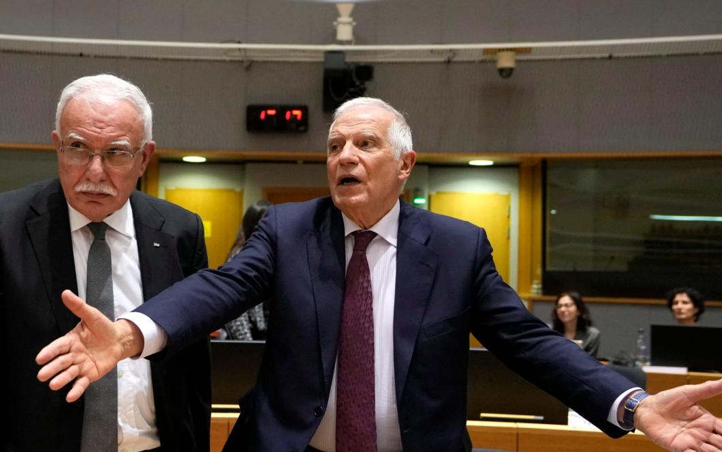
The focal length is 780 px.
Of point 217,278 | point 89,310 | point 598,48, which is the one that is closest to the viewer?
point 89,310

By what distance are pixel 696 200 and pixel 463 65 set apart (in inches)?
104

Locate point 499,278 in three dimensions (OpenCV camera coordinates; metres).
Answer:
(0.33, 0.13, 1.87)

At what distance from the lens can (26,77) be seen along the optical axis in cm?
768

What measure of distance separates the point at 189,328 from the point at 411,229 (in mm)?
598

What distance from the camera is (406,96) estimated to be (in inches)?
311

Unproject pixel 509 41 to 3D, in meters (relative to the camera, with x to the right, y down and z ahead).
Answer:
(1.49, -1.85, 7.86)

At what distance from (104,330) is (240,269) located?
1.24 feet

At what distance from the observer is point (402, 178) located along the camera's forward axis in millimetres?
1942

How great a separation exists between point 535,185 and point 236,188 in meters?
3.19

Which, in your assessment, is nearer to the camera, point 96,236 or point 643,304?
point 96,236

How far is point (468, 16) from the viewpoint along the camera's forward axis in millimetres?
7906

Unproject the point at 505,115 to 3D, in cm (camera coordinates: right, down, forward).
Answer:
(144, -111, 780)

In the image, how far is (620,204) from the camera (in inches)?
309

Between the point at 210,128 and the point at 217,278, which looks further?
the point at 210,128

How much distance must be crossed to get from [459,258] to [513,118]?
6201mm

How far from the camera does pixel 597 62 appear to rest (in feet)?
25.3

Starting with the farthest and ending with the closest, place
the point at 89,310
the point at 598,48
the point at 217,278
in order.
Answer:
1. the point at 598,48
2. the point at 217,278
3. the point at 89,310

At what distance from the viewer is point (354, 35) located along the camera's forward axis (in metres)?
7.95

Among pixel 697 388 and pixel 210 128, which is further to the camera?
pixel 210 128

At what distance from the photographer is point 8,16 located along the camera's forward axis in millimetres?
7703

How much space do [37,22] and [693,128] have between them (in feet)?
21.5

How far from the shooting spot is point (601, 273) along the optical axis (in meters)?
7.85
